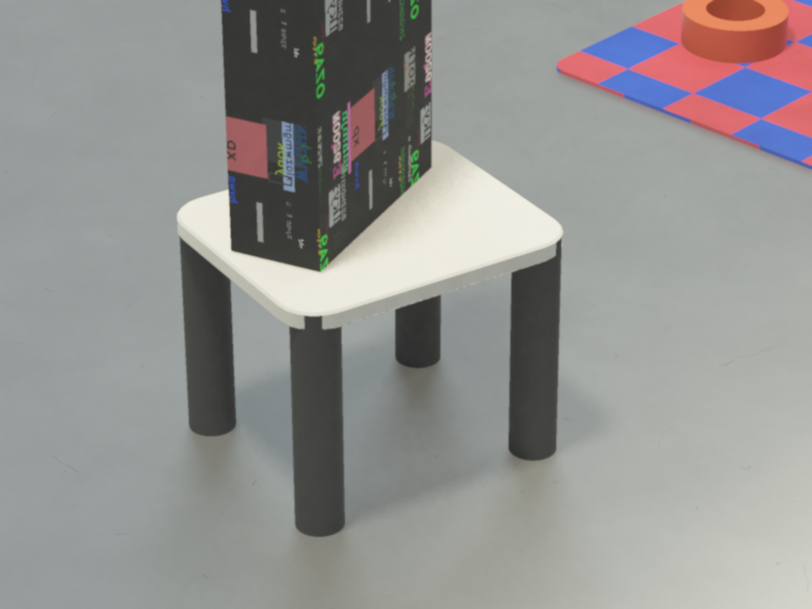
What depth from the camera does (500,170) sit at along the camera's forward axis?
4.609 feet

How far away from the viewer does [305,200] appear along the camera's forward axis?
3.575 ft

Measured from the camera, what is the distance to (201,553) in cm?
111.6

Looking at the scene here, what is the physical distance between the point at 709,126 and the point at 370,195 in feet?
1.174

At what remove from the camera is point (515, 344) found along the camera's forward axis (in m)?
1.151

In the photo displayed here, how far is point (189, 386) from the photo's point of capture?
1.185 m

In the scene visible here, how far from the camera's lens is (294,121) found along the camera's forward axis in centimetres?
107.5

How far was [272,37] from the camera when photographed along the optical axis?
1.062 meters

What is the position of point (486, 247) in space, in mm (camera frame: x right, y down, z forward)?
(32, -23, 1121)

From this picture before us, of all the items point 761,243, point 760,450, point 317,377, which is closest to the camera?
point 317,377

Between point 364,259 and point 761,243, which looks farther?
point 761,243

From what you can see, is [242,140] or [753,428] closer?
[242,140]

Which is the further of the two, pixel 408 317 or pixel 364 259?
pixel 408 317

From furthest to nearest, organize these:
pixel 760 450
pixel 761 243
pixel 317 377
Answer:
1. pixel 761 243
2. pixel 760 450
3. pixel 317 377

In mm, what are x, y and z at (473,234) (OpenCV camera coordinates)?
(27, -28, 1130)

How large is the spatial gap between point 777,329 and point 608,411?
10.6 centimetres

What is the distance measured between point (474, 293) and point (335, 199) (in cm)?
20.8

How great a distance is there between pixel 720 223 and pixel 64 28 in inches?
16.14

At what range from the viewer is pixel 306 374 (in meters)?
1.089

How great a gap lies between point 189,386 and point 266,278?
0.103 metres

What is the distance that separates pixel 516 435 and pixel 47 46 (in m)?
0.478

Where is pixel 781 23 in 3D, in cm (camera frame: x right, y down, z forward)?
(20.0, -15.0, 150.8)

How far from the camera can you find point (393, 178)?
45.14 inches
